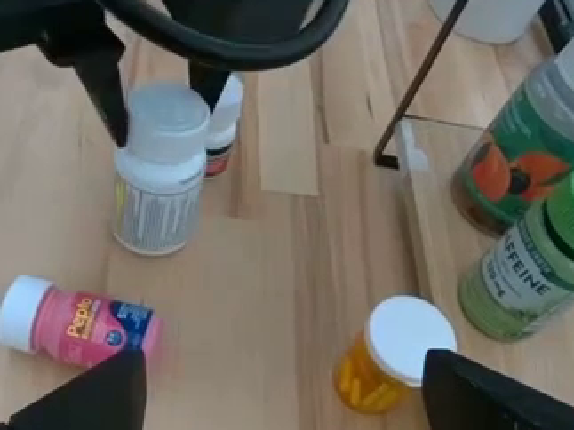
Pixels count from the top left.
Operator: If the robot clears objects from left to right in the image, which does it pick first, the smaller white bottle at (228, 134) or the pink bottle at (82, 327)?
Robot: the pink bottle
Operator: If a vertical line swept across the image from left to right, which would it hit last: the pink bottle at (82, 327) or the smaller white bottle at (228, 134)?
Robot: the smaller white bottle
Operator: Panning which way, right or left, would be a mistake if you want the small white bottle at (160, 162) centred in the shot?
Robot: right
